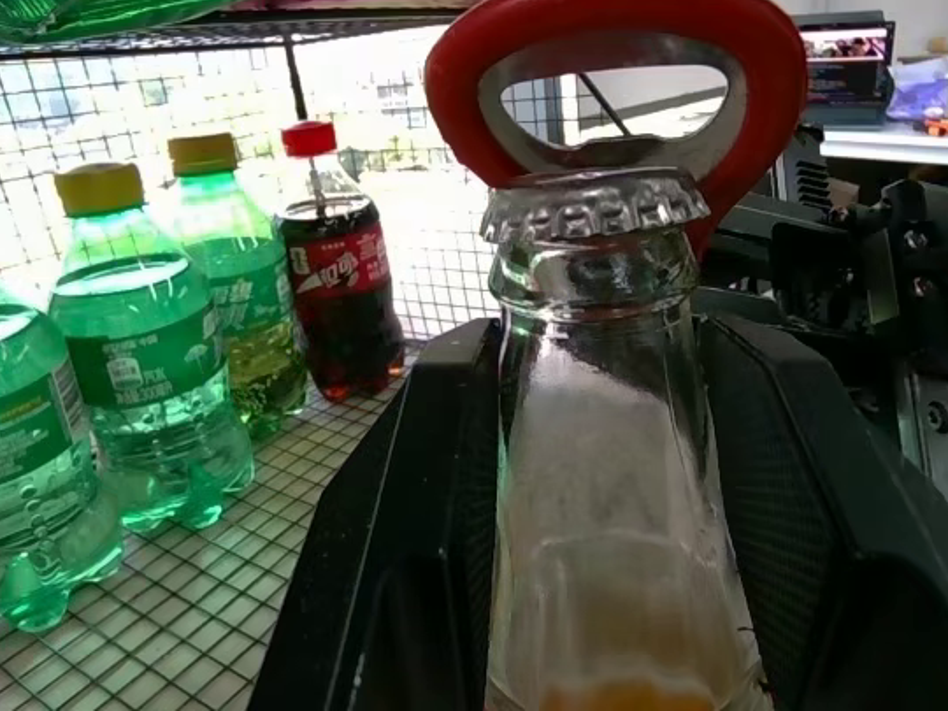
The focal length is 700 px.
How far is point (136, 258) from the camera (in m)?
0.29
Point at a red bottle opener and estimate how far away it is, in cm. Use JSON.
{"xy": [603, 18], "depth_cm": 7.1}
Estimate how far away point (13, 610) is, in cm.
26.3
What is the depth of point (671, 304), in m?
0.09
